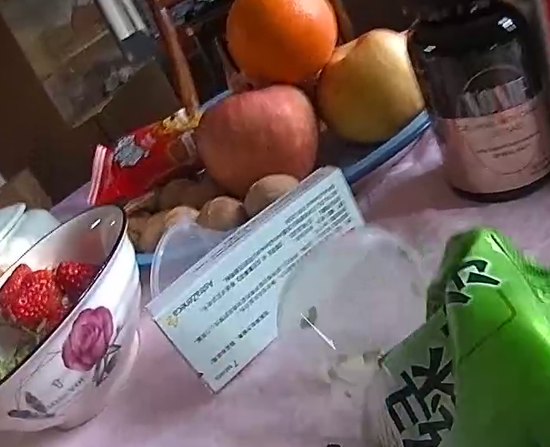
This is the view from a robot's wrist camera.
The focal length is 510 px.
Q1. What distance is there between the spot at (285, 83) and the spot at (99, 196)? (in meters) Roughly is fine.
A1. Around 0.17 m.

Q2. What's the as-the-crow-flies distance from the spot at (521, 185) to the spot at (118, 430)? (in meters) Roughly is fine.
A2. Around 0.23 m.

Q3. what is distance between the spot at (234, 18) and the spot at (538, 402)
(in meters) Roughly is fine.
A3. Around 0.30 m.

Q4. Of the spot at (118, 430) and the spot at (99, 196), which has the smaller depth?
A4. The spot at (118, 430).

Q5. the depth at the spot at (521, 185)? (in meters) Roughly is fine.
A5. Around 0.23 m.

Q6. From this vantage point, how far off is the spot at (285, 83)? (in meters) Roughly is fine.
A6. Around 0.33 m.

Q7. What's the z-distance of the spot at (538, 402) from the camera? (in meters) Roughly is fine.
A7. Around 0.07 m.

